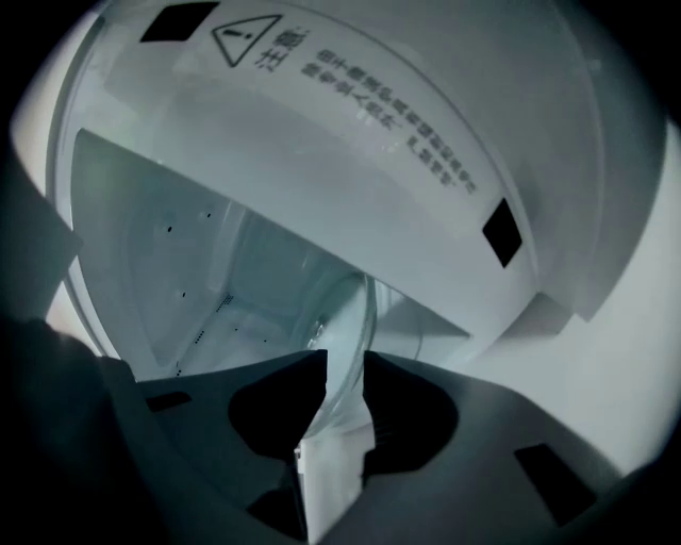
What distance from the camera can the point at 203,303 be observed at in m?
0.227

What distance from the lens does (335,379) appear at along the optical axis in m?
0.152

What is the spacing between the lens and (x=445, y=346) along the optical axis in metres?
0.076

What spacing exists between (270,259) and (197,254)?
0.131 m

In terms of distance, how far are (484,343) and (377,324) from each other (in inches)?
3.25

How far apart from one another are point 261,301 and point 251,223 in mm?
170

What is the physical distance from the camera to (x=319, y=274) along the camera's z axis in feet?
1.005

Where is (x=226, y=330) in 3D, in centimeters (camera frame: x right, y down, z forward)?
(-22.7, 11.6, 26.5)

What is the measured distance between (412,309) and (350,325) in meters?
0.090

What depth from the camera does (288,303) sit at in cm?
33.5

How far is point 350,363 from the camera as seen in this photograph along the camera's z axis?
14.5cm

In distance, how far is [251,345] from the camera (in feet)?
0.925

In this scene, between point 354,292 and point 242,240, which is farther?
point 242,240

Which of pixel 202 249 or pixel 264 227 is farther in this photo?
pixel 264 227

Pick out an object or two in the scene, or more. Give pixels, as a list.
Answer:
- glass plate [353, 310]
- warning triangle [243, 42]
- white label [320, 86]

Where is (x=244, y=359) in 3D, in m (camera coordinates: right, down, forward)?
(-0.180, 0.162, 0.248)

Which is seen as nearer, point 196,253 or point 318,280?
point 196,253

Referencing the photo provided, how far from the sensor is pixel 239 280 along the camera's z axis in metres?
0.299
